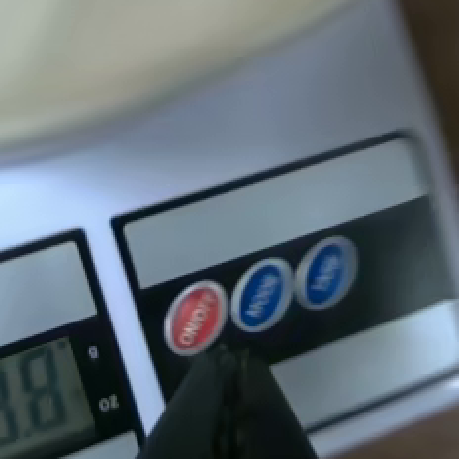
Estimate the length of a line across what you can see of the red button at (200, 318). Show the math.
Physical span ≈ 1.2 cm
Edges: (165, 318), (224, 318)
Span in the image = 224 − 165 = 59 px
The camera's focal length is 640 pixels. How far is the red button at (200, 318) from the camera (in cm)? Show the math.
Distance from the camera = focal length × physical span ÷ span in the image = 640 × 1.2 ÷ 59 = 13.0 cm
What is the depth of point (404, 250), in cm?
13.8
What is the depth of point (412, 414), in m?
0.14
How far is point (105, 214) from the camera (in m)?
0.12
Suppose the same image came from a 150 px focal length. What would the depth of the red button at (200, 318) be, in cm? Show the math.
Distance from the camera = focal length × physical span ÷ span in the image = 150 × 1.2 ÷ 59 = 3.1 cm
